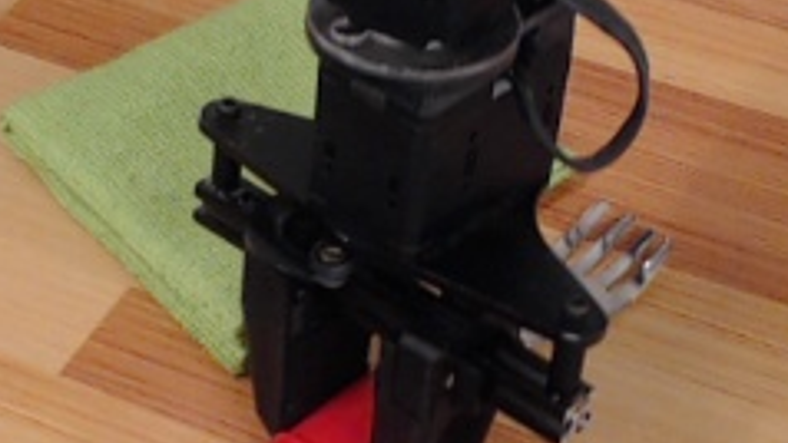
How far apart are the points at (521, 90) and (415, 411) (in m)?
0.07
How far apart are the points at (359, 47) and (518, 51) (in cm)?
3.5
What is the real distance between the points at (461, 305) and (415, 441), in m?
0.03
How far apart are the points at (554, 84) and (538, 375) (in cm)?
5.8
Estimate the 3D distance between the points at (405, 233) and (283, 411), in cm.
6.8
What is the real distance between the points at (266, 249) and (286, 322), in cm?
1.6
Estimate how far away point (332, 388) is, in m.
0.44
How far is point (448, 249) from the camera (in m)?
0.39
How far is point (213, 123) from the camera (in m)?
0.42
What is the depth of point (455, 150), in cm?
38.0
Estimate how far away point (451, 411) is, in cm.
39.8
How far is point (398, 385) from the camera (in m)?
0.40
